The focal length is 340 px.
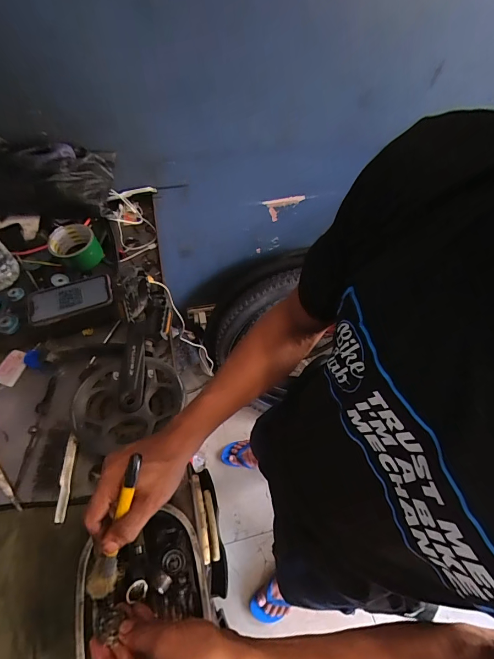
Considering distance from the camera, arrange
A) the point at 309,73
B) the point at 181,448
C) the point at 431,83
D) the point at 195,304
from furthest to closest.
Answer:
the point at 195,304, the point at 431,83, the point at 309,73, the point at 181,448

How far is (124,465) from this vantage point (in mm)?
370

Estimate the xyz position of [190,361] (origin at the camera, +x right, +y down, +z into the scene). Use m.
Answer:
(-0.217, 0.120, 1.300)

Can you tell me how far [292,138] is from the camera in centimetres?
88.2

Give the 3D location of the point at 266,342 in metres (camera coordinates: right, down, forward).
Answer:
(0.025, 0.017, 0.442)

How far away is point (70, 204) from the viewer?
0.694 metres

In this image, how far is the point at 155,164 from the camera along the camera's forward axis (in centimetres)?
87.4

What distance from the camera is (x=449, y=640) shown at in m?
0.312

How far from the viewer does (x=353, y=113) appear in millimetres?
891

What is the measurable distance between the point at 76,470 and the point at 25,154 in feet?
1.973

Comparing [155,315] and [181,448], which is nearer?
[181,448]

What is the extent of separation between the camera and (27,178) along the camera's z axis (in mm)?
639

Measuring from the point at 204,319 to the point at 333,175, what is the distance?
2.292 ft

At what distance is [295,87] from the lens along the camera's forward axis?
0.735 meters

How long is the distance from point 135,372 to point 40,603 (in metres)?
0.322

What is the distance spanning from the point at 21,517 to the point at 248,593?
92.9 cm

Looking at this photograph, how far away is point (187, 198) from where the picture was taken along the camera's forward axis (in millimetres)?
939

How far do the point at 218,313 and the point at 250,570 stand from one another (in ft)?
2.956

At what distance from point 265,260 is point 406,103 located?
1.958 feet

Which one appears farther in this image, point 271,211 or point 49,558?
point 271,211

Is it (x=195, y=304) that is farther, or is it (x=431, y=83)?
(x=195, y=304)

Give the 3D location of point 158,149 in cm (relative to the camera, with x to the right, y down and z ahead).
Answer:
(-21.3, -43.3, 82.0)

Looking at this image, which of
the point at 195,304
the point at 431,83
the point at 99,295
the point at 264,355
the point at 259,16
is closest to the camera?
the point at 264,355
